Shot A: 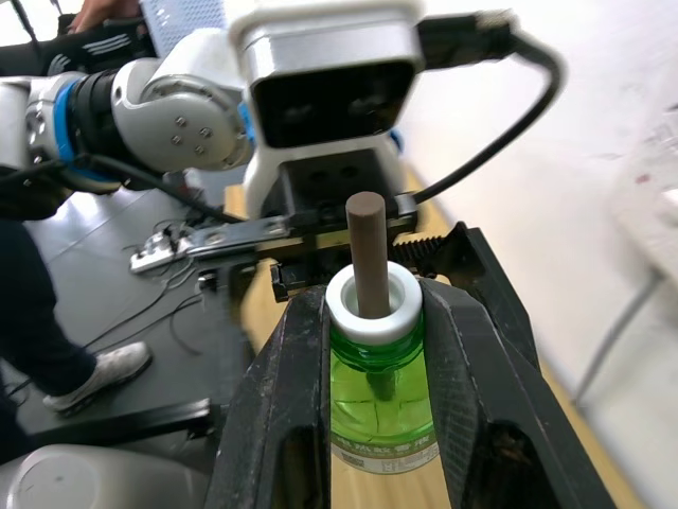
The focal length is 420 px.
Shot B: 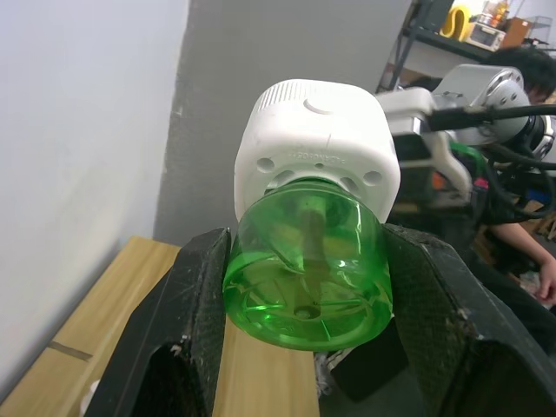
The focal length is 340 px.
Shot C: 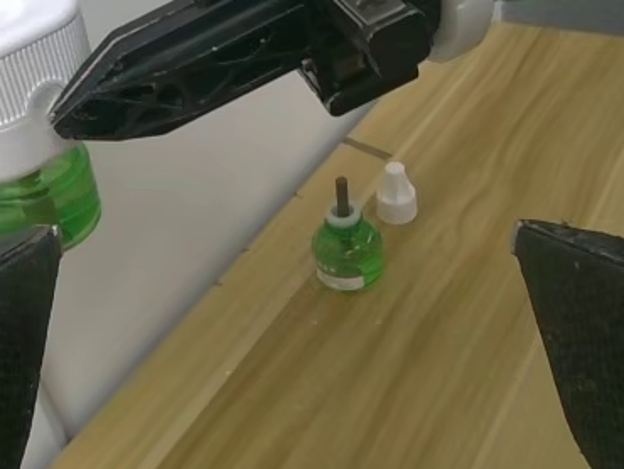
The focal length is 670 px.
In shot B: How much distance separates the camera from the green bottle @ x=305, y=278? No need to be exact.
About 0.08 metres.
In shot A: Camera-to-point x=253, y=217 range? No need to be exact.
About 0.17 metres.
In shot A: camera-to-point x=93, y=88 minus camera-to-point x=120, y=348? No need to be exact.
About -0.84 metres.
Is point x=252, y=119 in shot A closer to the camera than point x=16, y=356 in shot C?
No.
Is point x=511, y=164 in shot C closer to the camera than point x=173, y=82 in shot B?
Yes.
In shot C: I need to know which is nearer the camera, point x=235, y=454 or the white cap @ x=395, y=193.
Point x=235, y=454.
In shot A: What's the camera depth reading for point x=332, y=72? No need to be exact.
About 0.10 metres.
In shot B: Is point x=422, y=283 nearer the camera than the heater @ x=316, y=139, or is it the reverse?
Point x=422, y=283.
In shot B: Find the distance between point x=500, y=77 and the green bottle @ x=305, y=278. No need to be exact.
About 0.25 metres.
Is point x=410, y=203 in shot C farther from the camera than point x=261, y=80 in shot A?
Yes.
